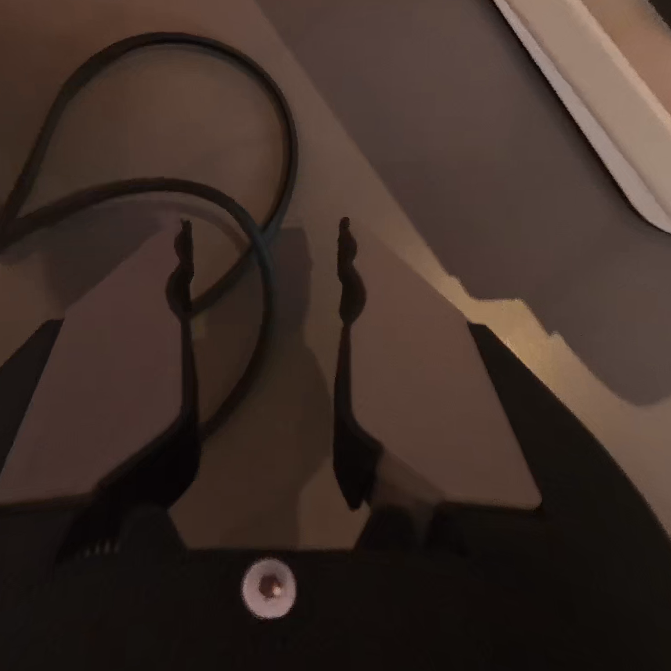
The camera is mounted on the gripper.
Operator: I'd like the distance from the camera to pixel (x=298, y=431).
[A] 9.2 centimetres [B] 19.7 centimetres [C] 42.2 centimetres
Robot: B
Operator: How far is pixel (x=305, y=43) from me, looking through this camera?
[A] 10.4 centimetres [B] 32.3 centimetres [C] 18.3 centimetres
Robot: C
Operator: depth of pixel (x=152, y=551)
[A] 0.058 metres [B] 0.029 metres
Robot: A
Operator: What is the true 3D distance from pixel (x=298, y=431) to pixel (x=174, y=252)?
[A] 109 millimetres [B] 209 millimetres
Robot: A
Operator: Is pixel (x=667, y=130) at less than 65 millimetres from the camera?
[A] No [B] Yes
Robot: A
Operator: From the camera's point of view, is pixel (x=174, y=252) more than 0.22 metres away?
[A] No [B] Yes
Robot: A
